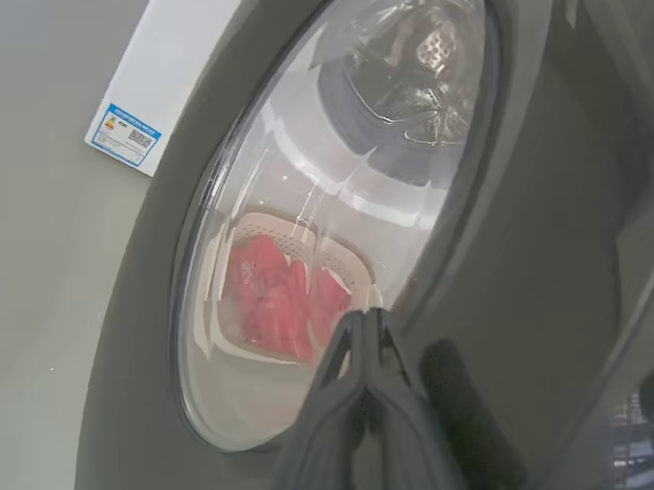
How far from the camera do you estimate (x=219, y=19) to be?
0.391 meters

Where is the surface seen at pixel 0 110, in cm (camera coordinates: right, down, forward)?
(-41.6, -17.2, 57.5)

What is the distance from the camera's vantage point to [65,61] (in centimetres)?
62.9

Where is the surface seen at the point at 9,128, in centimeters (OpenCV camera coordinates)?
(-40.4, -14.9, 57.6)

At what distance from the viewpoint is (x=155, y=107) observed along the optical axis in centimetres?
51.3

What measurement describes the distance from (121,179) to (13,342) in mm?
252

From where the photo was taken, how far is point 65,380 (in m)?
0.531

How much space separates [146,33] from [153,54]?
2.5 cm

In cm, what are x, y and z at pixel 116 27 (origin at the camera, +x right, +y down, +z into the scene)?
(-31.9, -33.2, 67.3)

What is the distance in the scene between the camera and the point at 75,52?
642mm

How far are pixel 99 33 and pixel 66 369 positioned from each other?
487mm

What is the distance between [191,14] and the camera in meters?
0.392

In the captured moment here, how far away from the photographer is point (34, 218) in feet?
1.855

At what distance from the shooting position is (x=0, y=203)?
21.58 inches

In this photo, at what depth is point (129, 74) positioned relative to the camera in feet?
1.559

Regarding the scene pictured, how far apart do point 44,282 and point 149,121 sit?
23.5 cm
